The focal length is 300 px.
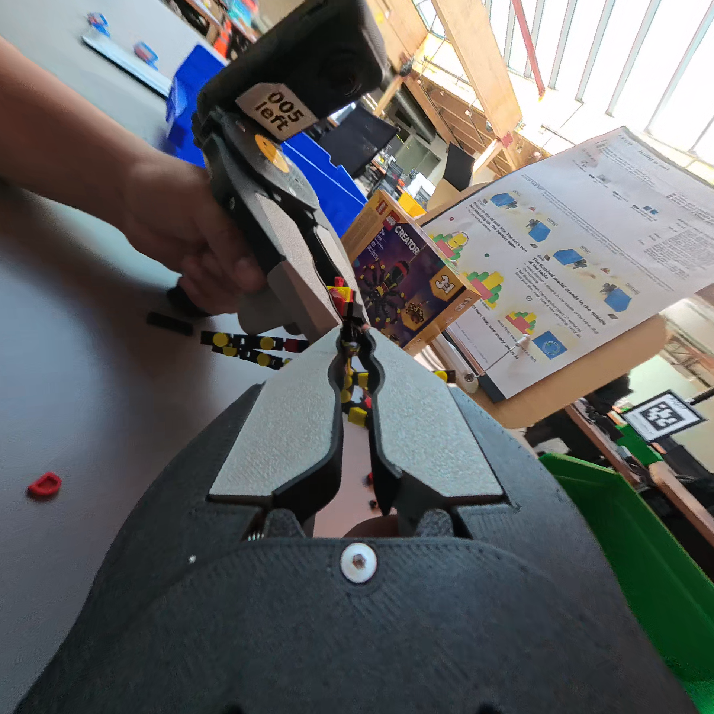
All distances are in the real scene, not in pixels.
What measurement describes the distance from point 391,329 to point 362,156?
1.400 meters

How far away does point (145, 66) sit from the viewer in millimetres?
502

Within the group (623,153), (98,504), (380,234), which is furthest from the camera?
(623,153)

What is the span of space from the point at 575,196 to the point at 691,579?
1.661ft

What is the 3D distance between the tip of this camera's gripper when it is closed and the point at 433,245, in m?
0.262

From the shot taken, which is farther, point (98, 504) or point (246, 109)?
point (246, 109)

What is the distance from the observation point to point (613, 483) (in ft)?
1.353

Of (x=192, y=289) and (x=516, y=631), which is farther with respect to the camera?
(x=192, y=289)

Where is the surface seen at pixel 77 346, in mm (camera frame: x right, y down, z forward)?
(-152, -6, 163)

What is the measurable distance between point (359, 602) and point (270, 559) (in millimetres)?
16

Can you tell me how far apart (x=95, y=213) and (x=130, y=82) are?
0.424 metres

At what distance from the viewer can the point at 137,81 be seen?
1.494 ft

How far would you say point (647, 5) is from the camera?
415.7 centimetres

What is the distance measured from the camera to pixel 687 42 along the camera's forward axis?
13.567 ft

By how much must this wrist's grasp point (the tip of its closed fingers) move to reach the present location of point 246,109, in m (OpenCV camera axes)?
(-0.064, -0.129, 0.021)

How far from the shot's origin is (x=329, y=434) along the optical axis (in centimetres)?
7.8

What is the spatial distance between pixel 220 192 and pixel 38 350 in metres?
0.121

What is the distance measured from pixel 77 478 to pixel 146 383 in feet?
0.192

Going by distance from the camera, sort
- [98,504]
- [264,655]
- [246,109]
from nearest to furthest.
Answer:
[264,655] → [98,504] → [246,109]

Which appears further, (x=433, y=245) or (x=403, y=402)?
(x=433, y=245)

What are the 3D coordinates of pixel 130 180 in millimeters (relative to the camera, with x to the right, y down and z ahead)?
(-133, -104, 176)

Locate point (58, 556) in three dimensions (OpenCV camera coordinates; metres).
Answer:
(-0.112, 0.075, 0.112)

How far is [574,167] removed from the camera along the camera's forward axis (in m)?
0.465

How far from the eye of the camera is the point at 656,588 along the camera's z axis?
14.28 inches

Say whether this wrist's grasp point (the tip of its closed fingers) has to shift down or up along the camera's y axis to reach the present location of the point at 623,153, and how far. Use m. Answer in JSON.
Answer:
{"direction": "up", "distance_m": 0.309}

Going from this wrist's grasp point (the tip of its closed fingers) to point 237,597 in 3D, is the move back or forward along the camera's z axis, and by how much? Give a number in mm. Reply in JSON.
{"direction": "back", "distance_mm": 107}

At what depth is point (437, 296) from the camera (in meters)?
0.331
